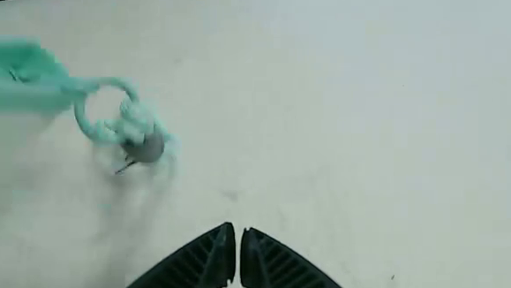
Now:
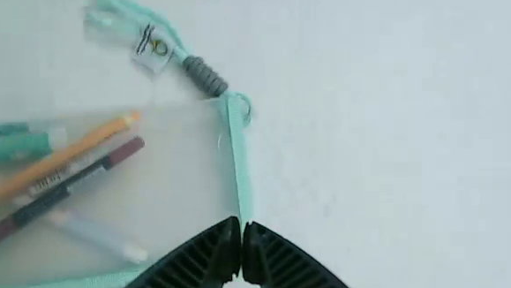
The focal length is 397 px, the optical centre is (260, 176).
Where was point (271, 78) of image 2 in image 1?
[236, 145]
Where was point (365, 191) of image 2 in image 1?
[400, 258]
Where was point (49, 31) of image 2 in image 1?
out of view
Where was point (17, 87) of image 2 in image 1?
out of view
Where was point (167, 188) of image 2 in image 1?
out of view
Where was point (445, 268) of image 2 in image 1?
out of view
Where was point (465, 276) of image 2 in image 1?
out of view
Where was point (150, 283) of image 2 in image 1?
on the gripper
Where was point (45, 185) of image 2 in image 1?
out of view
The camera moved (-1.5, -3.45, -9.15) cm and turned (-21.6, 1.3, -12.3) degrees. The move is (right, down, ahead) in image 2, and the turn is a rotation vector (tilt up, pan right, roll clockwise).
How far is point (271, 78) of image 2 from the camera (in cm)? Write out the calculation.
In image 1: (236, 145)
Lens distortion: small
With the camera's turn undone = (236, 145) rotated by (21.6, -1.3, 12.3) degrees = (249, -23)
Disparity in y = -23 − 78 = -101 px
Pixels from centre = -23 − 176 = -199 px
Depth = (focal length × move down − pixels from centre × move ahead) ÷ disparity = (397 × (-3.45) − (-199) × (-9.15)) ÷ (-101) = (-1369.65 − 1820.85) ÷ (-101) = -3190.5 ÷ (-101) = 31.6 cm
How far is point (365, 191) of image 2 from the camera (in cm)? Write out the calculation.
In image 1: (400, 258)
Lens distortion: small
With the camera's turn undone = (400, 258) rotated by (21.6, -1.3, 12.3) degrees = (383, 134)
Disparity in y = 134 − 191 = -57 px
Pixels from centre = 134 − 176 = -42 px
Depth = (focal length × move down − pixels from centre × move ahead) ÷ disparity = (397 × (-3.45) − (-42) × (-9.15)) ÷ (-57) = (-1369.65 − 384.3) ÷ (-57) = -1753.95 ÷ (-57) = 30.8 cm
